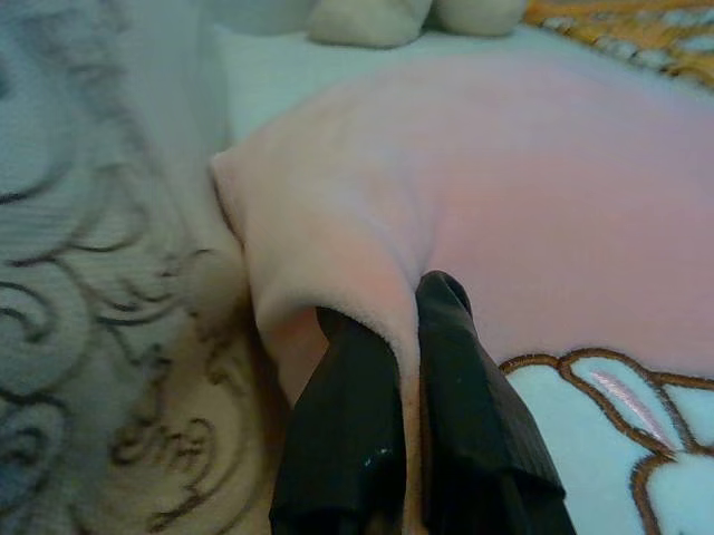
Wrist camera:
(1) Of the spot at (438, 226) and the spot at (140, 436), is the latter farther from the camera? Yes or no?
Solution: No
(2) how far away is the spot at (677, 470) from the camera in this shot
Solution: 0.09 m
(3) Checking: how far is the spot at (548, 475) from my camera right now?
Solution: 0.06 m
(4) What is the distance between the camera and the spot at (50, 323)?
Solution: 0.08 m
(5) I'd like the distance from the camera to the spot at (36, 214).
Solution: 0.09 m
